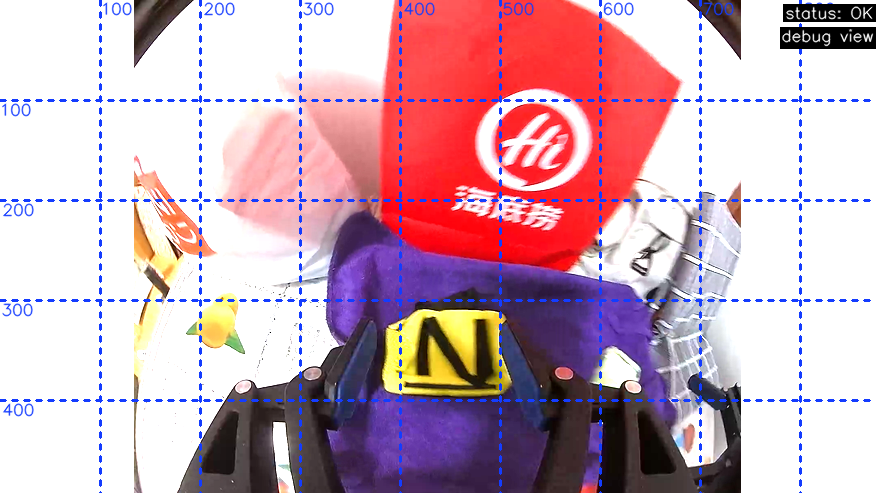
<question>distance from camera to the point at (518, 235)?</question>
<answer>About 23.3 centimeters</answer>
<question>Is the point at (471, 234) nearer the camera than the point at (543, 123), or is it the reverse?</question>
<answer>The point at (543, 123)</answer>
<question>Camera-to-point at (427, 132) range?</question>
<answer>About 16.8 centimeters</answer>
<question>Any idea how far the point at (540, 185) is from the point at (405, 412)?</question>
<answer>About 21.3 centimeters</answer>
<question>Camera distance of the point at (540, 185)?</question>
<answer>About 18.9 centimeters</answer>
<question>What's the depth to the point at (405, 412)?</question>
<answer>About 16.5 centimeters</answer>
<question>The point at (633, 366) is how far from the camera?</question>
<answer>About 18.3 centimeters</answer>
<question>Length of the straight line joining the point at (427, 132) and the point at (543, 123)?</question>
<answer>About 8.3 centimeters</answer>
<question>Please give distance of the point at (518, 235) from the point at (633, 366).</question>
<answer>About 19.5 centimeters</answer>
